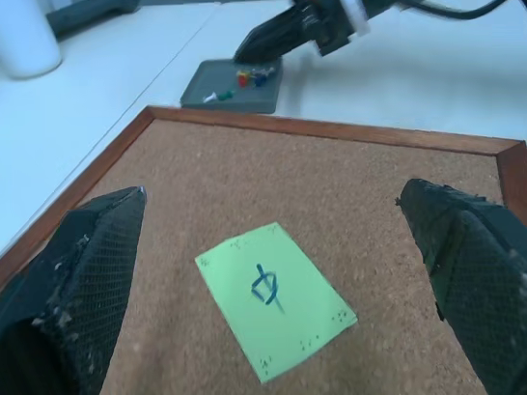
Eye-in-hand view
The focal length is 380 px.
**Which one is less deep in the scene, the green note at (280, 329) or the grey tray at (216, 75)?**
green note

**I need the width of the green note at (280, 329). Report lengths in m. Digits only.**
0.052

